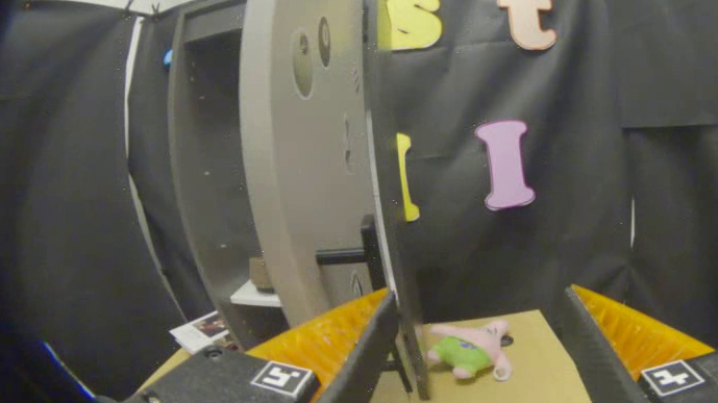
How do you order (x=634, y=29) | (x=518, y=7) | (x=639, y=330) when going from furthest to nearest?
(x=518, y=7), (x=634, y=29), (x=639, y=330)

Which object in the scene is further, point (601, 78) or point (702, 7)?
point (601, 78)

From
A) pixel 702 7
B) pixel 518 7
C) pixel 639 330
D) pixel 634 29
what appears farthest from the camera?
pixel 518 7

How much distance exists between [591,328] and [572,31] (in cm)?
112.2

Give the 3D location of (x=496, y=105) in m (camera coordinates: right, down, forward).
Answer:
(0.404, -0.332, 0.910)

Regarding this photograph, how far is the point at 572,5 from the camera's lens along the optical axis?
754mm

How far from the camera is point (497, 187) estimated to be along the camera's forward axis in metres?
0.953

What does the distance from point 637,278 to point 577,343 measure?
114.1cm

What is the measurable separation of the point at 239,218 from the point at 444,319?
77.4cm

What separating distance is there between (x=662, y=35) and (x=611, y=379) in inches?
39.57

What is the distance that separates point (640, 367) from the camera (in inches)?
2.58

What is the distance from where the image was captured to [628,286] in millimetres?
886

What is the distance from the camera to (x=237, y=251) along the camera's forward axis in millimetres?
733

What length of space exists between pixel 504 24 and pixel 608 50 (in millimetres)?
372

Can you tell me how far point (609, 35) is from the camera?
2.418 ft

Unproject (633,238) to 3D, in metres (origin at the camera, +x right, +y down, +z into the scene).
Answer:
(0.896, 0.184, 0.851)

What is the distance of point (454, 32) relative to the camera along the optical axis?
899 millimetres

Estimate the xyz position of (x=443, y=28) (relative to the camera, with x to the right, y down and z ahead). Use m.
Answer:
(0.231, -0.625, 0.906)

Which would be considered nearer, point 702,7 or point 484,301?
point 702,7

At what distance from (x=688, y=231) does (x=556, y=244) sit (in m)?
0.437

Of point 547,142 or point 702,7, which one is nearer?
point 702,7

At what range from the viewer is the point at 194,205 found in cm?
60.4

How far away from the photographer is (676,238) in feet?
2.083
